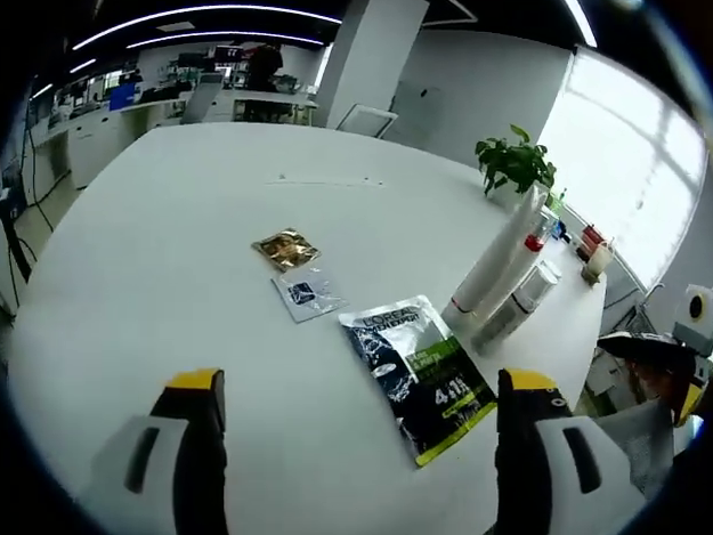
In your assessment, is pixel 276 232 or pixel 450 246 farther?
pixel 450 246

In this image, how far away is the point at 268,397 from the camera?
158 millimetres

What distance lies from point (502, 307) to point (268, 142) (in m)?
0.702

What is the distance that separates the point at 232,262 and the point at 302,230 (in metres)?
0.114

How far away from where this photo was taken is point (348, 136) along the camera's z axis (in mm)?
922

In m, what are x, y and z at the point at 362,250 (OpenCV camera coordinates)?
(0.008, -0.024, 0.332)

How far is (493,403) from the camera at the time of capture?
0.639 ft

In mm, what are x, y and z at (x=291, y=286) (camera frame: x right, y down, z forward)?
(-69, 20, 248)

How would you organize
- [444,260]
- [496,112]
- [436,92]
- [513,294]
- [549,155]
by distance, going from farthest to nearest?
[436,92] > [496,112] > [549,155] > [444,260] > [513,294]

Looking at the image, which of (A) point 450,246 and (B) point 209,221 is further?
(A) point 450,246

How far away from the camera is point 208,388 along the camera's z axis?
0.075 metres

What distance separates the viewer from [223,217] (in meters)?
0.300

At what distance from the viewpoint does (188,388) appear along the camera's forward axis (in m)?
0.071

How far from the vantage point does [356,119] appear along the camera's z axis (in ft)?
3.381

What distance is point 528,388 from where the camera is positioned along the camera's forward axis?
0.069 meters

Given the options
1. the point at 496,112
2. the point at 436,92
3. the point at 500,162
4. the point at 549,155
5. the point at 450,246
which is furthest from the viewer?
the point at 436,92

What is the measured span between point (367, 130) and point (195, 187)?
1.129 m

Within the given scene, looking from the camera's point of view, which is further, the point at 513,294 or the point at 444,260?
the point at 444,260

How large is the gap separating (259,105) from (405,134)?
2.100 m

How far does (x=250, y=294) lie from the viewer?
0.737 feet

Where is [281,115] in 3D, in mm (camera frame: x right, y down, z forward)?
(-1058, -2095, 2744)

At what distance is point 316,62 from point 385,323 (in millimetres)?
6462

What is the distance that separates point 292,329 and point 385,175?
0.532m
